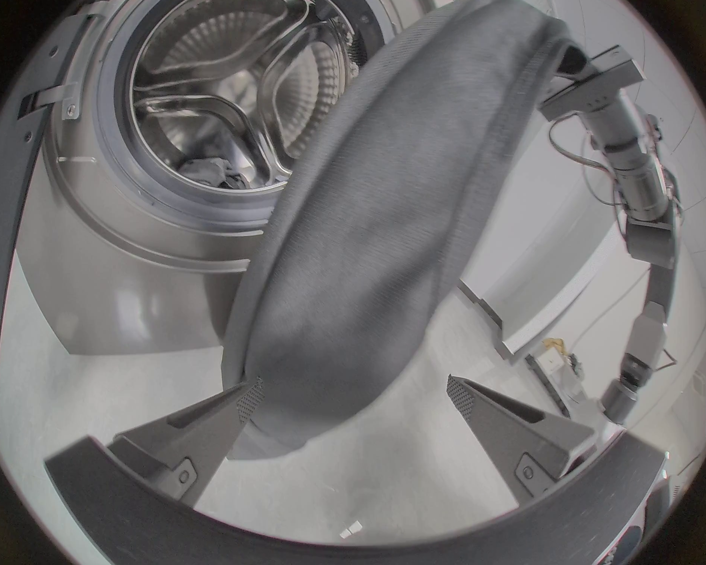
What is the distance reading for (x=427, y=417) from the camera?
1.748 ft

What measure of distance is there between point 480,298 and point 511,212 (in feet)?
3.515

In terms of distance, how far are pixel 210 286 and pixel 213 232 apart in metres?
0.090

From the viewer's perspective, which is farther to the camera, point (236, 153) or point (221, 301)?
point (236, 153)

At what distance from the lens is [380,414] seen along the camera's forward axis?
1.529ft

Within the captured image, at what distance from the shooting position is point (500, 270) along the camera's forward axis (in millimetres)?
1899

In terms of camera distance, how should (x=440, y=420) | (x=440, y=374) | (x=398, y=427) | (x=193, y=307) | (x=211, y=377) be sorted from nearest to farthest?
(x=193, y=307)
(x=211, y=377)
(x=398, y=427)
(x=440, y=420)
(x=440, y=374)

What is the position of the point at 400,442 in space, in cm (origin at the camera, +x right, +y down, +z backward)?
(12.7, 42.7, -41.9)

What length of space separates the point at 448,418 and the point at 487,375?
0.648 metres

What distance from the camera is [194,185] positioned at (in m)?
0.195

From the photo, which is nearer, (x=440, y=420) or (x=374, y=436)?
(x=374, y=436)

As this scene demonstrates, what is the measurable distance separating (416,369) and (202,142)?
958 mm

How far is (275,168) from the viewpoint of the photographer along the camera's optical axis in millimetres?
437

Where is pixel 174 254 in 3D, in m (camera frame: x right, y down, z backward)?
(-0.221, -0.035, -0.187)

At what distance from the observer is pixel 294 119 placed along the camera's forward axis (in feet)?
1.240

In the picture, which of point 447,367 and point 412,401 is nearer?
point 412,401

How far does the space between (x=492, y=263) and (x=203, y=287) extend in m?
2.510

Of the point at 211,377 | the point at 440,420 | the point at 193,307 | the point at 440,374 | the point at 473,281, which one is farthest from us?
the point at 473,281

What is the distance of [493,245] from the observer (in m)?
1.916

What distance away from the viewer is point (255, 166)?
0.413 m

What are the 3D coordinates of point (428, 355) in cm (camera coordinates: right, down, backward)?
(34.1, 33.1, -81.1)

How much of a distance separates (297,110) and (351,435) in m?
0.782

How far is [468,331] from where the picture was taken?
1.334m
